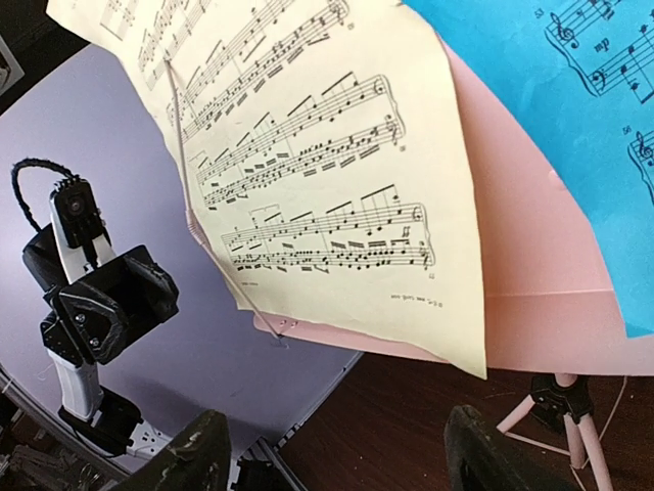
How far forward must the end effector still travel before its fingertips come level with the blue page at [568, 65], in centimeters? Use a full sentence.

Projected onto the approach axis, the distance from the fingertips to the blue page at [568, 65] comes to 1.9 centimeters.

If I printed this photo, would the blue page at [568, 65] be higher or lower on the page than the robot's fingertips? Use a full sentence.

The blue page at [568, 65] is higher in the photo.

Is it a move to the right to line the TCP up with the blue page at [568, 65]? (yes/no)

Yes

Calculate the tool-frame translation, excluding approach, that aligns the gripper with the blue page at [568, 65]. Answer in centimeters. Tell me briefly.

Shift 6.1 centimeters to the right and 10.3 centimeters up.

